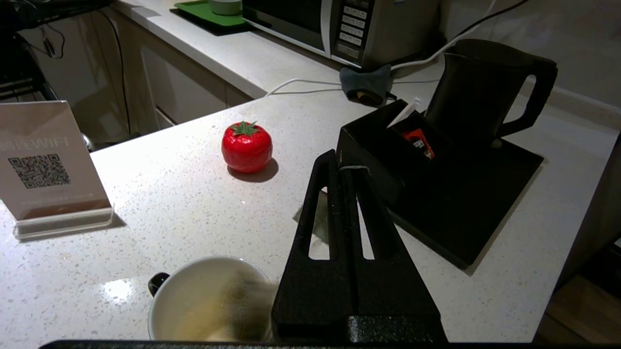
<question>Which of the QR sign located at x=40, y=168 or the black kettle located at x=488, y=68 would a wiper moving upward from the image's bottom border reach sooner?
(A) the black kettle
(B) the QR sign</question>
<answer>(B)</answer>
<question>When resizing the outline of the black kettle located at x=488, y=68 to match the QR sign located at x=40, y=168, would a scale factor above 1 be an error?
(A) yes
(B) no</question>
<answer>(A)</answer>
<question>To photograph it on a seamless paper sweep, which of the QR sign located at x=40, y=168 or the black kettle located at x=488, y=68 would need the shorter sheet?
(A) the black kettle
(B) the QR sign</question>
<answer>(B)</answer>
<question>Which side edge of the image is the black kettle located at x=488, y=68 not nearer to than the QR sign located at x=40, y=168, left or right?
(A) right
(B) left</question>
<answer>(B)</answer>
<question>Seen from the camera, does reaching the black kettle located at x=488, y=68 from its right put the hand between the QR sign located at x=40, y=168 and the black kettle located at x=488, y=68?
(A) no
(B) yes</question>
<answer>(A)</answer>
